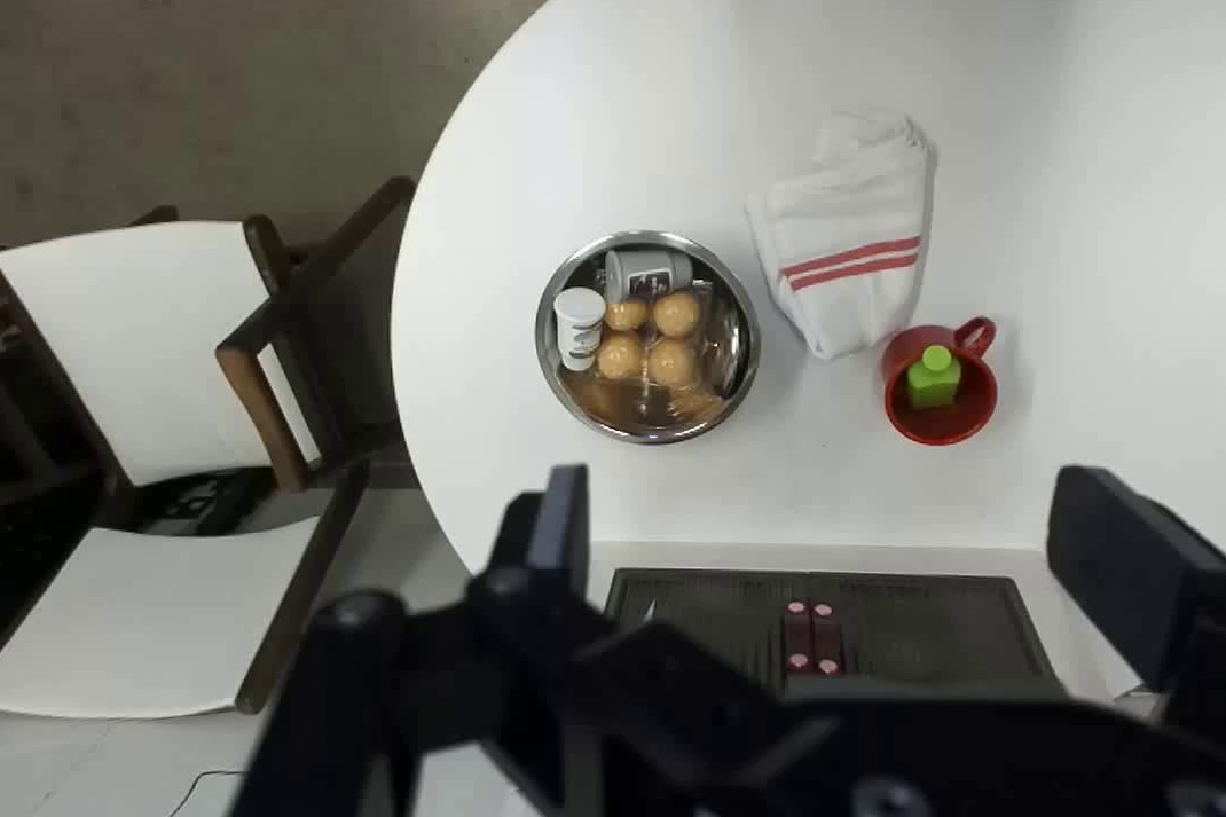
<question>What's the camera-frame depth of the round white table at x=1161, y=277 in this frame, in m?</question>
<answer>From the viewpoint of this photo, the round white table at x=1161, y=277 is 0.728 meters away.</answer>
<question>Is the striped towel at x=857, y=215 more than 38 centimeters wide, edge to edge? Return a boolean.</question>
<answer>false</answer>
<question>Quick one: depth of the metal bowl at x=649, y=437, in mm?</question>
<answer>The camera sees the metal bowl at x=649, y=437 at a depth of 782 millimeters.</answer>
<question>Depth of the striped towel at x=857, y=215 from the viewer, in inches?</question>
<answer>The distance from the camera to the striped towel at x=857, y=215 is 28.9 inches.</answer>
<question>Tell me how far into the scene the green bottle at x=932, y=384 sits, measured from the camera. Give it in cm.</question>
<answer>The range from the camera to the green bottle at x=932, y=384 is 72.6 centimeters.</answer>
